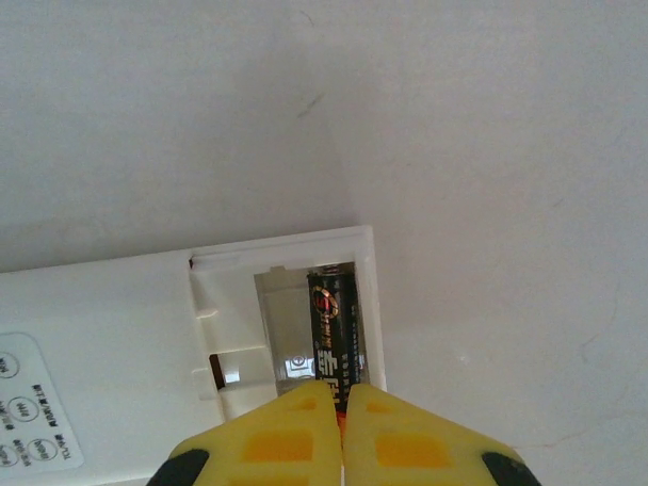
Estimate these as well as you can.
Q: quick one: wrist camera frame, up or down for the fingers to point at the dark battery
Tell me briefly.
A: Up.
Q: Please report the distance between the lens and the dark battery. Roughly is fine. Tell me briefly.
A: 3 inches.
